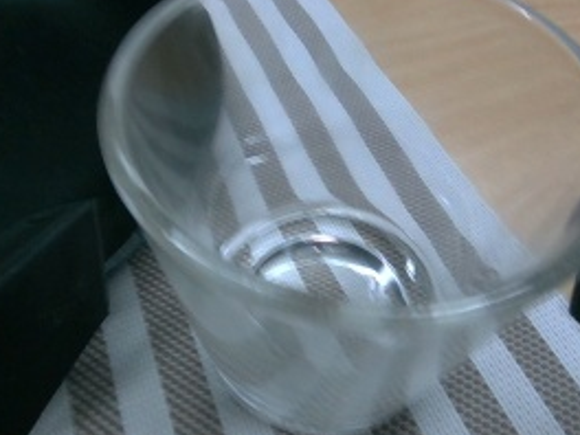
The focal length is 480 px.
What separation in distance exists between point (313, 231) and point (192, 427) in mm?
59

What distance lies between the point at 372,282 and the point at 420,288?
0.013 m

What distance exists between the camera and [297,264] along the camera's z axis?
0.132 meters

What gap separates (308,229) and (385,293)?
2.7cm

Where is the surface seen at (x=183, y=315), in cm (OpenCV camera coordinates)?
(-3.0, 2.8, 13.7)

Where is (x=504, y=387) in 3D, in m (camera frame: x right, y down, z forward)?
(0.057, 0.046, 0.128)

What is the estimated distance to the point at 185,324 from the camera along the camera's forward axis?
0.136m

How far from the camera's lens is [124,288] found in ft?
0.463

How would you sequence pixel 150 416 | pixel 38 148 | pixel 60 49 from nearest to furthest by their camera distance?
pixel 150 416 < pixel 38 148 < pixel 60 49

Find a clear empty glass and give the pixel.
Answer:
(357, 214)

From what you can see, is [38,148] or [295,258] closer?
[295,258]

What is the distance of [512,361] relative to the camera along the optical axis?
0.132m

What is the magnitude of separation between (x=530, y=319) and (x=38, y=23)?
215 mm

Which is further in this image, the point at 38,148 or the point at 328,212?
the point at 38,148

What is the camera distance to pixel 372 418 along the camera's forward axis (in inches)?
4.40

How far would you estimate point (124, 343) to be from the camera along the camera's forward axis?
0.132 meters

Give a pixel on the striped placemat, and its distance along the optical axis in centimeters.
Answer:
[508,378], 12.9 centimeters

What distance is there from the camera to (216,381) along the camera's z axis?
0.417 ft

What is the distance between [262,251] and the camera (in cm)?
13.0
